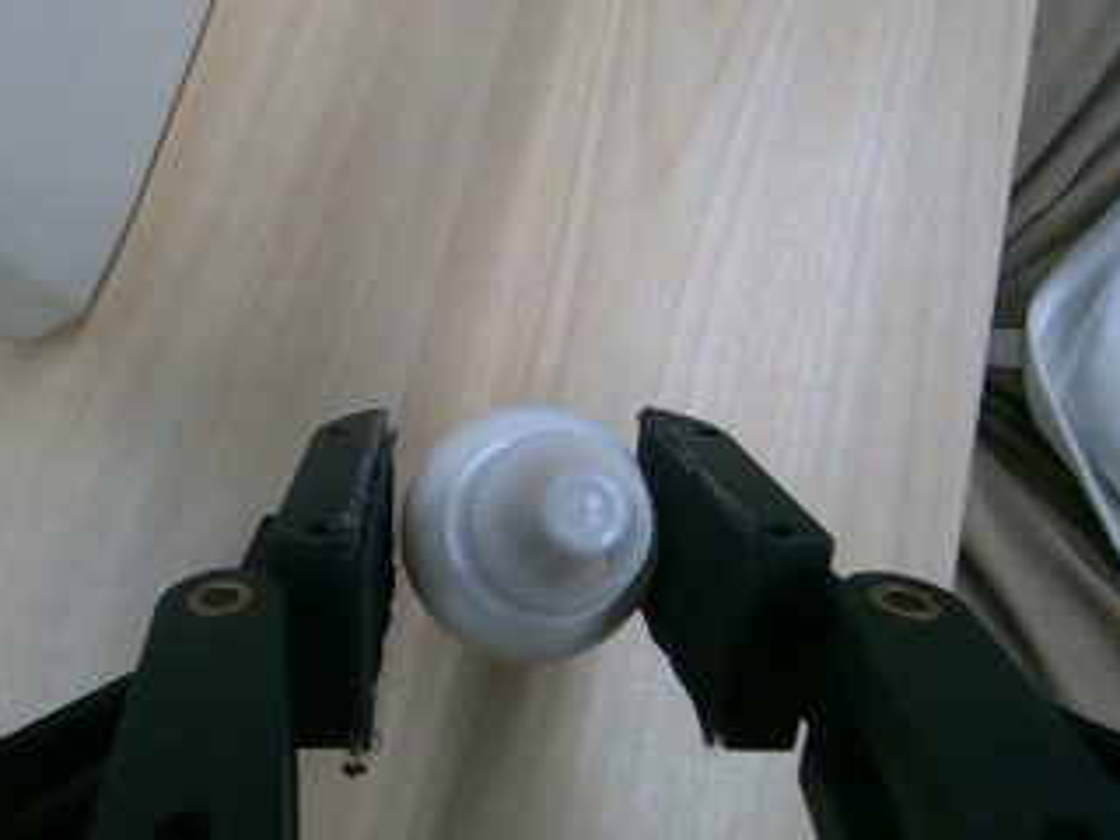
The physical width of the bottle comes out to 29mm.
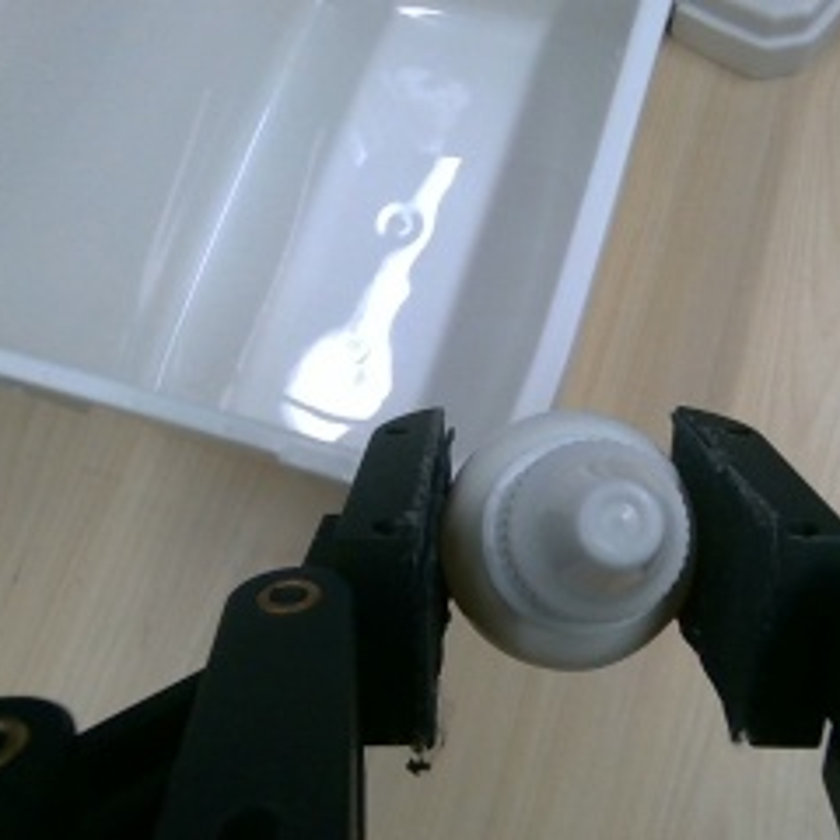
The physical width of the ridged cap comes out to 28mm.
